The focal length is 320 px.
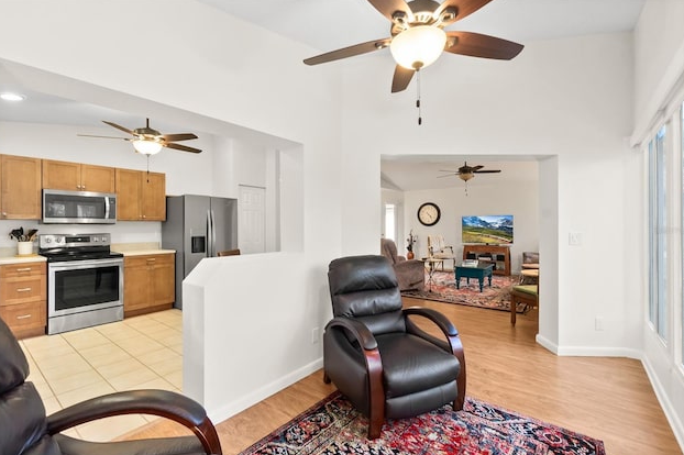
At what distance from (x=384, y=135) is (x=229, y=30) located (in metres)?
1.66

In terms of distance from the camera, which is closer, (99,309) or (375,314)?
(375,314)

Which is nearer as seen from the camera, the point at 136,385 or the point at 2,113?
the point at 136,385

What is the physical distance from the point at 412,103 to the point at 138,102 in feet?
8.11

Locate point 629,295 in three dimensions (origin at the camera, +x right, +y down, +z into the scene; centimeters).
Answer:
(276, 65, 313)

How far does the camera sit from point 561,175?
3.24 meters

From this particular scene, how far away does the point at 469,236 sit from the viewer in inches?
367

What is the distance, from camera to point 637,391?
2.51 m

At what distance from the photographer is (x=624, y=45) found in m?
3.11

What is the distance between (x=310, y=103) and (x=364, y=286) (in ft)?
5.61

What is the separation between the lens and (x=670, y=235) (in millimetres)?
2281

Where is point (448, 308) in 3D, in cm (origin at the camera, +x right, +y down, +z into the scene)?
(164, 125, 501)

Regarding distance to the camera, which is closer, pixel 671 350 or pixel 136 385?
pixel 671 350

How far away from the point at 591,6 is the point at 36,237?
21.1 feet

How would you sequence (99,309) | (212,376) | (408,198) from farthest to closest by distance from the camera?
(408,198), (99,309), (212,376)

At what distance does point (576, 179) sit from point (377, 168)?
6.42 ft

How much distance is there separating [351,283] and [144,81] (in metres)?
1.93

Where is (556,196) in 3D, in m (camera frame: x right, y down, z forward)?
(2.15, -0.31, 3.26)

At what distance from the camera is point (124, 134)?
4812 mm

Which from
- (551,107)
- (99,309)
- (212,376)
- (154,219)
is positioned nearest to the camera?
(212,376)

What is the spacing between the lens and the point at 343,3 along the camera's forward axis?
8.11ft

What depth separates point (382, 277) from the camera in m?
2.74

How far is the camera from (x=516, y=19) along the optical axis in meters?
2.77
